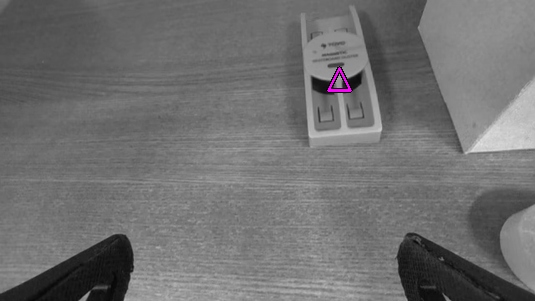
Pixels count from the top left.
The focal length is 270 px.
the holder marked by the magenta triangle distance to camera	20.8 cm.
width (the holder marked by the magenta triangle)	5.2 cm.
